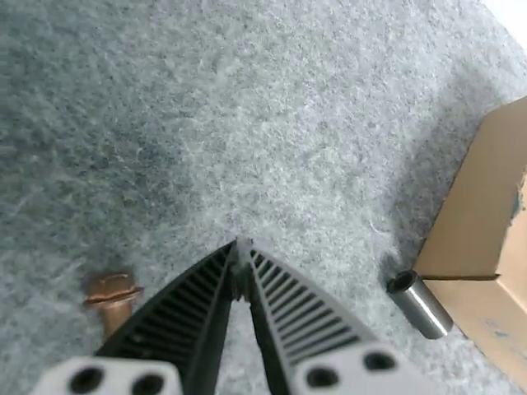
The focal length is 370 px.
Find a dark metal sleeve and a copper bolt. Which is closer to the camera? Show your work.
Dark metal sleeve: pixel (420, 305), depth ≈ 19.0 cm
Copper bolt: pixel (111, 295), depth ≈ 12.9 cm
Depths: 12.9 < 19.0
Closer: copper bolt
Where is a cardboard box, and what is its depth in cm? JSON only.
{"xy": [482, 222], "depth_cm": 19.3}
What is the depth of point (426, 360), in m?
0.202
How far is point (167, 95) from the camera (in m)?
0.168
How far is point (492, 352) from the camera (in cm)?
21.5
